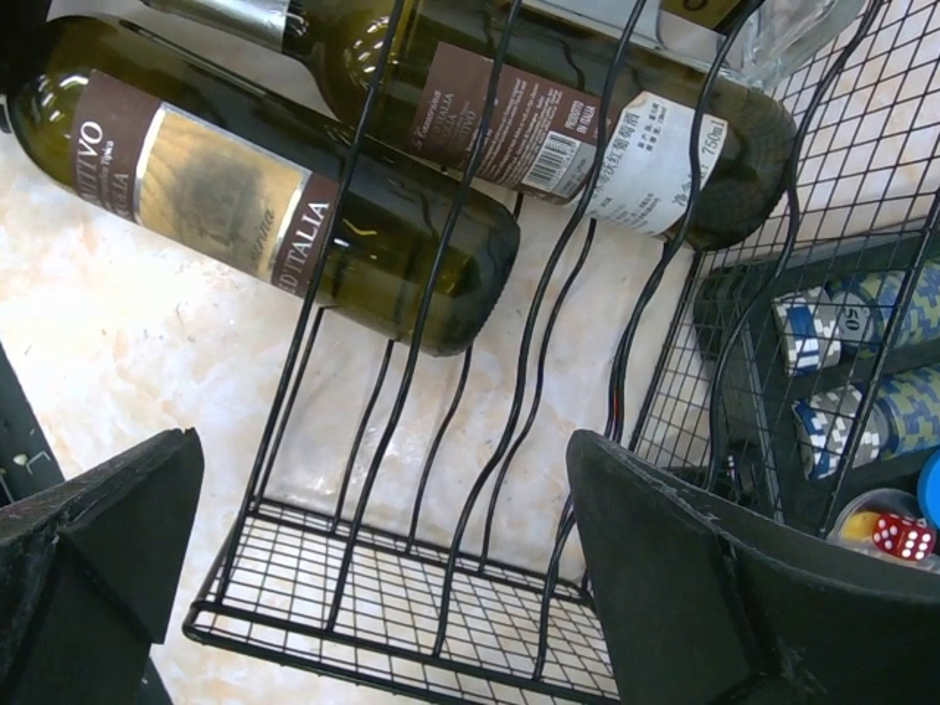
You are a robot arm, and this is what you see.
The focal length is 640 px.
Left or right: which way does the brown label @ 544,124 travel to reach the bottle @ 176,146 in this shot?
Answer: left
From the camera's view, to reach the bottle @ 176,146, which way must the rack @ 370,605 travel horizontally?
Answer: left
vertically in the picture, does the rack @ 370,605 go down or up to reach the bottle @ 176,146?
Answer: up
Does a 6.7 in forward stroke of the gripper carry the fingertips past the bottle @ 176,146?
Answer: yes
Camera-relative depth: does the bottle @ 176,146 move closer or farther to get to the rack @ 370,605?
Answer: farther
